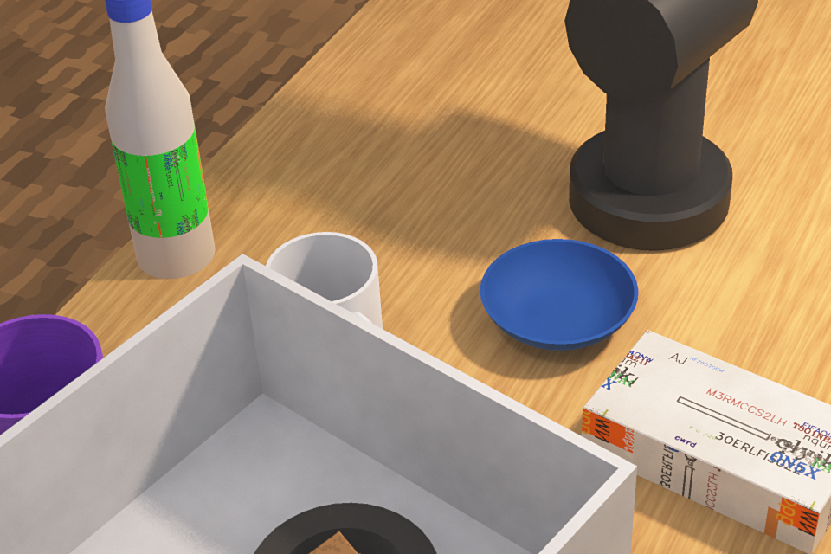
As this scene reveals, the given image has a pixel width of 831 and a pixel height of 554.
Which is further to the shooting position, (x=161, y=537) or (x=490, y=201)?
(x=490, y=201)

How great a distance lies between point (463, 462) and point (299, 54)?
1788mm

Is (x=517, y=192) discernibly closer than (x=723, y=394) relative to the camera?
No

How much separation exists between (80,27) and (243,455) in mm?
1872

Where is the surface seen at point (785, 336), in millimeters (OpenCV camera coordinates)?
(259, 42, 1095)

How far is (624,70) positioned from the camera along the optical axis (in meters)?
1.083

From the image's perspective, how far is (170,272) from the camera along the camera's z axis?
1166 millimetres

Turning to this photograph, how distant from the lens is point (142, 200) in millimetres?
1123

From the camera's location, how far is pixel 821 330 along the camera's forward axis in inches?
43.23

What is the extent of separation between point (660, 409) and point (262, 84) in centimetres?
170.0

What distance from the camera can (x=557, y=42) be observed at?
1.388 metres

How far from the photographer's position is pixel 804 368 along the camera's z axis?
1.071 meters

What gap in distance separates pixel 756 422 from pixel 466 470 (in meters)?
0.187

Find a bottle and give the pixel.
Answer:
(156, 149)

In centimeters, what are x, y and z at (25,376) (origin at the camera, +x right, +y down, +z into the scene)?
(-25.2, 6.4, 101.2)

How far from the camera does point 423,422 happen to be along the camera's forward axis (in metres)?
0.957

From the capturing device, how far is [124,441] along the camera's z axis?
971mm
